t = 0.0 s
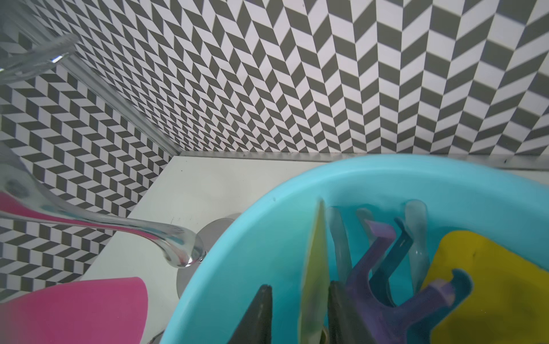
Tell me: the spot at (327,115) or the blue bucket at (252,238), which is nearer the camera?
blue bucket at (252,238)

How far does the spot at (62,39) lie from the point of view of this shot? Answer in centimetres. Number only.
41

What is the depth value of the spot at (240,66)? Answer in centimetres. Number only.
31

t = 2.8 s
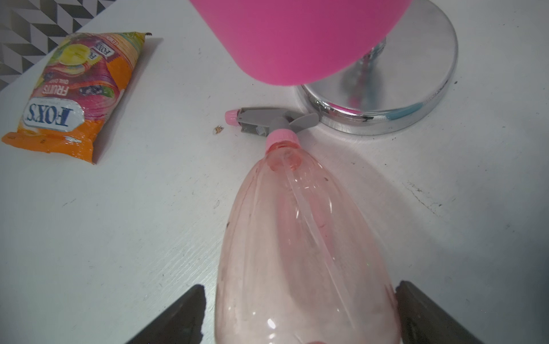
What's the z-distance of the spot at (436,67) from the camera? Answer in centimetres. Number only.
16

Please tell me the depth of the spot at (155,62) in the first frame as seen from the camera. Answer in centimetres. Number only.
37

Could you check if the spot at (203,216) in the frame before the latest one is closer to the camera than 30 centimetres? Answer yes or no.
no

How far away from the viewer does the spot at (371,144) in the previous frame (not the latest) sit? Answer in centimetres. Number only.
34

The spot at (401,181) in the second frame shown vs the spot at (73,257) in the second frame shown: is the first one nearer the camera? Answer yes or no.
yes

